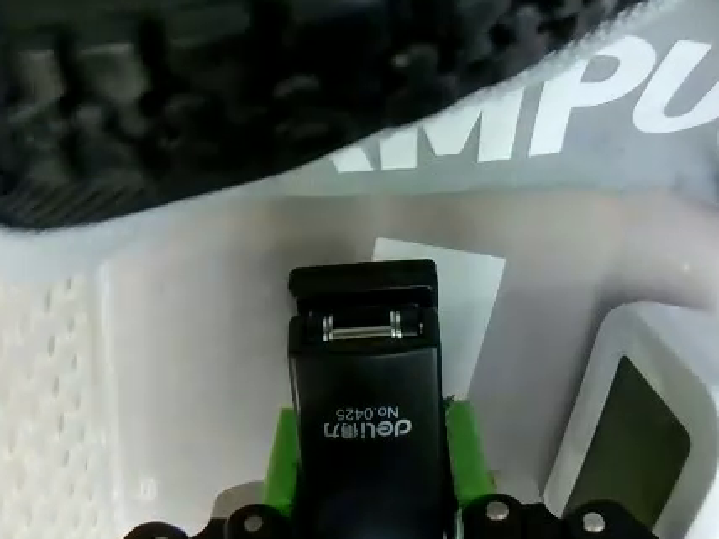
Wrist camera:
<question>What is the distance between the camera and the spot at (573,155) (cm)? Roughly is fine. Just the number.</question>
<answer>13</answer>
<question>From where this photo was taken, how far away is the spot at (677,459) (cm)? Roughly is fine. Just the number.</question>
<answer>12</answer>
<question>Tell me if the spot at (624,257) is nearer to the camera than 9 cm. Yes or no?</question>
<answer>No</answer>
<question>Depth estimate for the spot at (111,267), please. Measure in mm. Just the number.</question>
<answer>161</answer>
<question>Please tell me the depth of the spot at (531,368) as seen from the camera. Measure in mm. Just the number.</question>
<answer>173</answer>
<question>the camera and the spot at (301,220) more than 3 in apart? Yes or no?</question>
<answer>Yes</answer>
